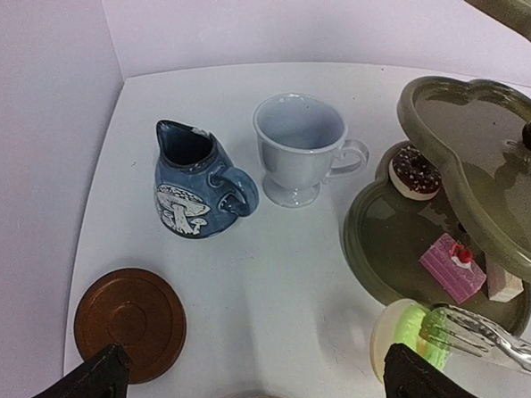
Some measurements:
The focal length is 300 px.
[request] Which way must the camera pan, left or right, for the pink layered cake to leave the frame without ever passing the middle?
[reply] left
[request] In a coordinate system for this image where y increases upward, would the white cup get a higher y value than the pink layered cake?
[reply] yes
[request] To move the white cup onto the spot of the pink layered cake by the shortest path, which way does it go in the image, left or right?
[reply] right
